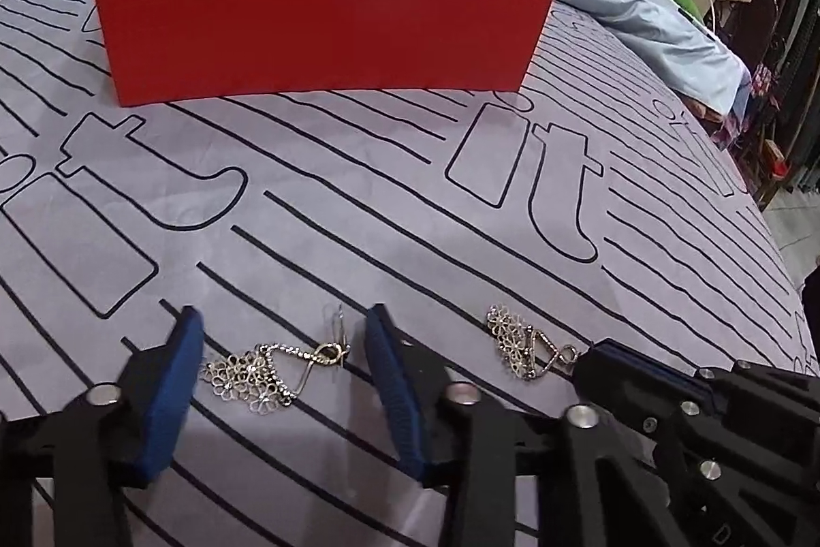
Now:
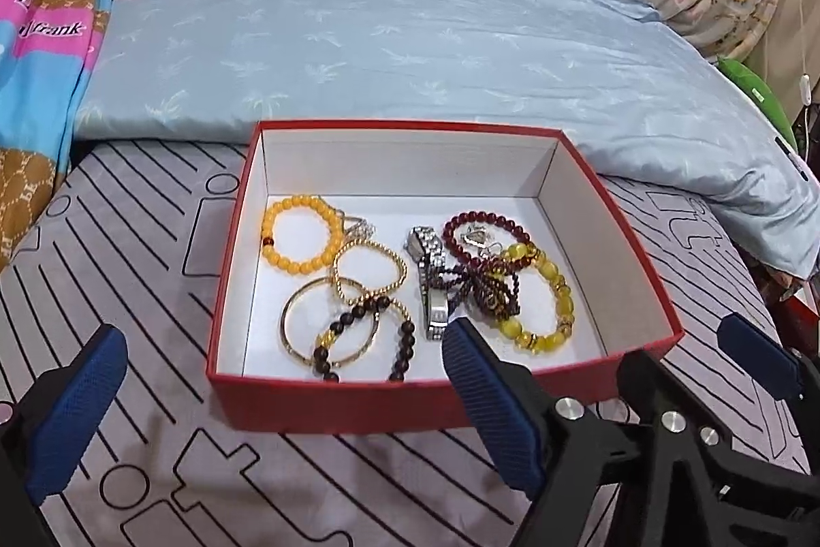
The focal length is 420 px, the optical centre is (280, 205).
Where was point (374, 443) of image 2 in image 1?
[260, 98]
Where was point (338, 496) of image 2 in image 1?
[226, 138]
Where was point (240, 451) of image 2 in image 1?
[126, 121]
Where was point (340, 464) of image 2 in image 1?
[226, 114]
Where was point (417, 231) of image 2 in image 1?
out of view
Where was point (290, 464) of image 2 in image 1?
[176, 121]
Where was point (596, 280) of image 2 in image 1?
hidden
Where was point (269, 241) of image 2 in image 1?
out of view
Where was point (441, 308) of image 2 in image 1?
hidden
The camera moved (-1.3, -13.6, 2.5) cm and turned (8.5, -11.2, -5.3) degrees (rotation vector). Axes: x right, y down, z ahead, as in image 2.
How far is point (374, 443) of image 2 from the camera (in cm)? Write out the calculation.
Match in image 1: (260, 98)
Lens distortion: too large to triangulate
Depth ≈ 17.6 cm
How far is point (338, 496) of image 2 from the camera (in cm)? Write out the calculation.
Match in image 1: (226, 138)
Lens distortion: too large to triangulate
Depth ≈ 15.8 cm
